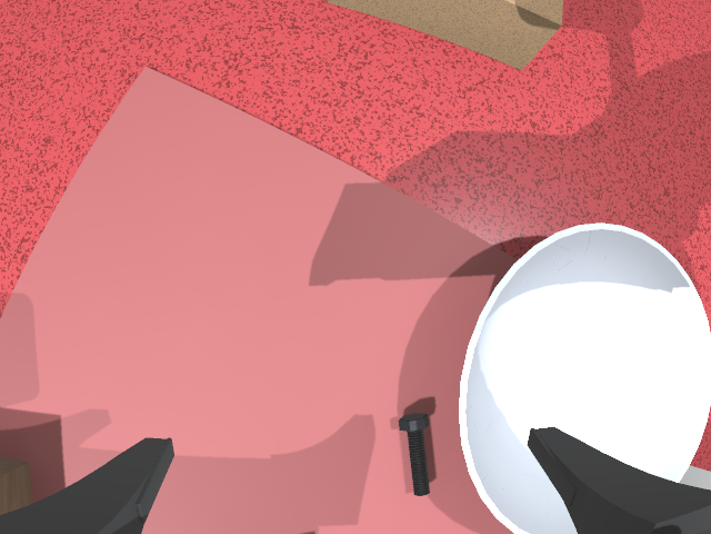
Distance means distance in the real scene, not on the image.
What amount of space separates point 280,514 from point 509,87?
25.5 cm

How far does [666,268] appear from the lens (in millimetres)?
214

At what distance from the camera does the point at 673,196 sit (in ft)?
0.860

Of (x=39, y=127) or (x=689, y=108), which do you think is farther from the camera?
(x=689, y=108)

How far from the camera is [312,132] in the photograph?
233mm

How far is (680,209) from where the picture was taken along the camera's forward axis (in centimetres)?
26.2

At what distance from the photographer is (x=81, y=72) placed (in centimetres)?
22.0

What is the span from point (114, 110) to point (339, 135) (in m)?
0.118

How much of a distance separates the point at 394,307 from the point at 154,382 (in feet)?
0.389

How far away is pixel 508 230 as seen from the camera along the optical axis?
0.241 meters

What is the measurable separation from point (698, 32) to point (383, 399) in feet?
1.218

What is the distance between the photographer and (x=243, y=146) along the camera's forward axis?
0.226m

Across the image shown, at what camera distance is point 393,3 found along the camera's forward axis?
0.758 ft

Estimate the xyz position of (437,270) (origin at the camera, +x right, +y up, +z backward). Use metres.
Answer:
(0.040, -0.002, -0.231)

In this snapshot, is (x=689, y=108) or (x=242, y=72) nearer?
(x=242, y=72)

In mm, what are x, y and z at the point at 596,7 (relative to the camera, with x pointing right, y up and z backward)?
(170, 178, -273)

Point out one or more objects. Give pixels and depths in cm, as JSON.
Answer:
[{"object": "bolt", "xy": [417, 450], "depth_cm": 21.0}, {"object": "bowl", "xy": [584, 368], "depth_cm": 23.3}]
